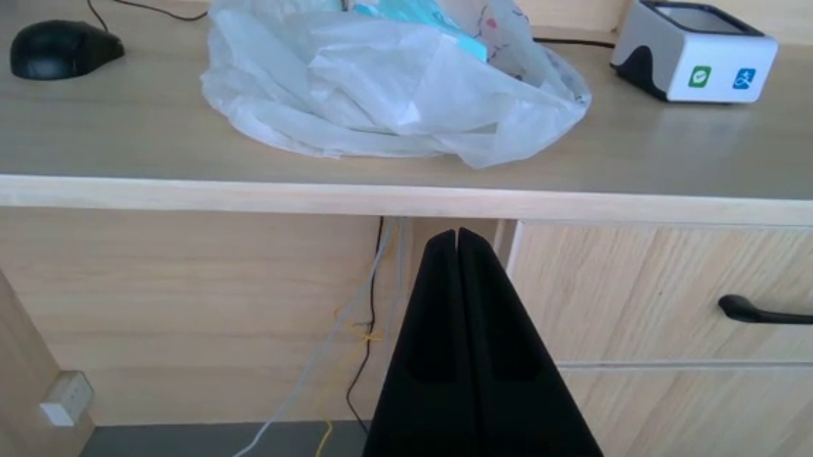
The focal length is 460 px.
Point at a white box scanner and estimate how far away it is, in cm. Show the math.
Pixel: (693, 55)
Endpoints: (624, 28), (764, 82)
Apparent size = sqrt((764 - 624)^2 + (82 - 28)^2) = 150 px
Physical size ≈ 13.5 cm
Distance from the camera = focal length * physical size / apparent size = 460 * 13.5 / 150 = 41.4 cm
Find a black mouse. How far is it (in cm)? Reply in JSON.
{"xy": [61, 48], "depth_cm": 36.4}
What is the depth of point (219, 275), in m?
0.864
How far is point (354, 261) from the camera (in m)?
0.861
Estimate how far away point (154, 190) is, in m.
0.261
